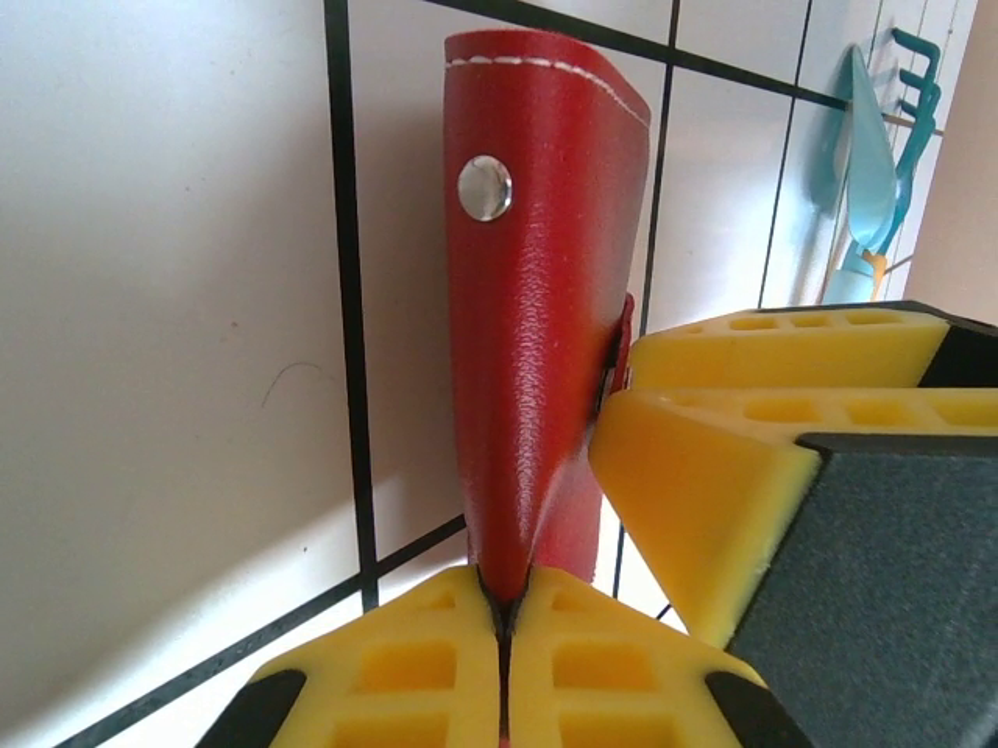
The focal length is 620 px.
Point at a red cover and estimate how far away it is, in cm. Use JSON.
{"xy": [535, 100], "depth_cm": 6.7}
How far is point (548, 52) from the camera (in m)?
0.065
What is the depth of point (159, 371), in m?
0.079
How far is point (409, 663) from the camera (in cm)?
7.1
